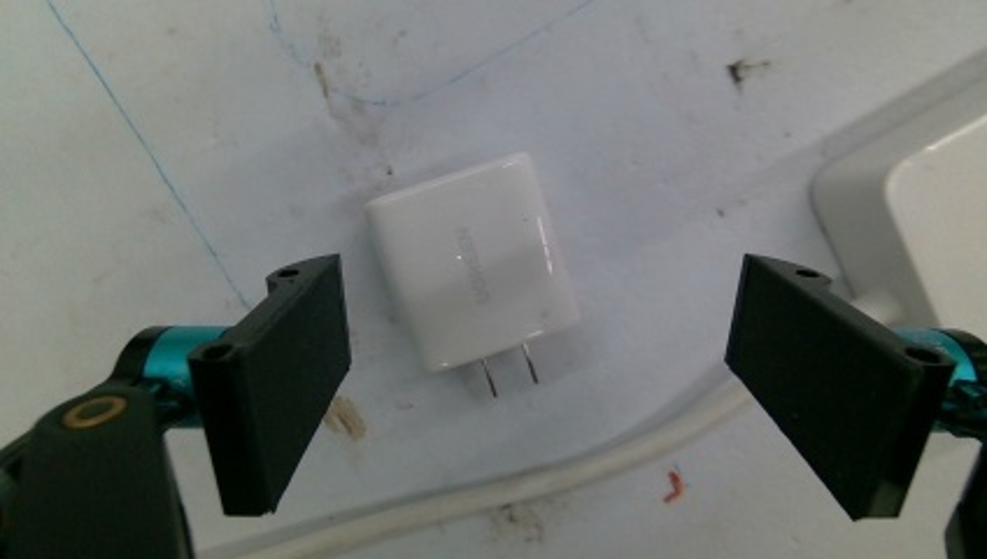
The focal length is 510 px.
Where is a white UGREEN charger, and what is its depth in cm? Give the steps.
Location: (464, 238)
Opposite edges: (445, 178), (500, 349)
Apparent size = sqrt((500 - 445)^2 + (349 - 178)^2) = 180 px
Real size: about 5.2 cm
Depth = focal length * real size / apparent size = 510 * 5.2 / 180 = 14.7 cm
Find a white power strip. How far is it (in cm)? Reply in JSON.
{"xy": [899, 194], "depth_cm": 13.1}
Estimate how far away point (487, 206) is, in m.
0.145
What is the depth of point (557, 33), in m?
0.154
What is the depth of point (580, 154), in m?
0.157
